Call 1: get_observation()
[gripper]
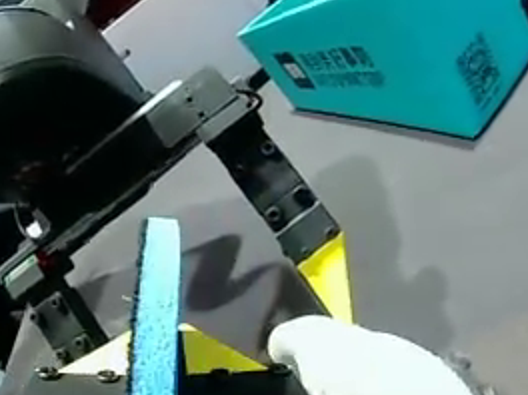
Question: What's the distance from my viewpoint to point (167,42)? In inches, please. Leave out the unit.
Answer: 93.0

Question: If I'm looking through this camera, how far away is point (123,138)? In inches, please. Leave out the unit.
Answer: 5.8

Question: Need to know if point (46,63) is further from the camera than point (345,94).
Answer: no

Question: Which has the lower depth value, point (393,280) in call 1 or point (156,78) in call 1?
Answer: point (393,280) in call 1

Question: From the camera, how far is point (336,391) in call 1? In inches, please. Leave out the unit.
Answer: 3.4

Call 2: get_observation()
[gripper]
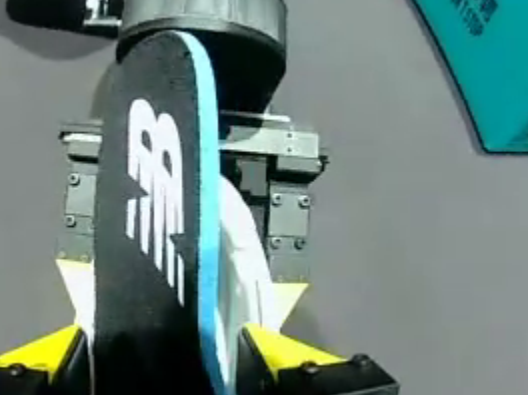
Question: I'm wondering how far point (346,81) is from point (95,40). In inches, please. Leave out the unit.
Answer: 8.3

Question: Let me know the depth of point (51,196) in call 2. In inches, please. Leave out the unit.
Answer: 9.8

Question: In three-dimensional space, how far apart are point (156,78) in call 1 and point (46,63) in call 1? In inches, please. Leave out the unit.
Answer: 97.3

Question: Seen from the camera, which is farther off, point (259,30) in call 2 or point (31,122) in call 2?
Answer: point (31,122) in call 2

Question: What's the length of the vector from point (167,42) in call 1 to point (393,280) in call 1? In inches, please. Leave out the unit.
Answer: 94.6

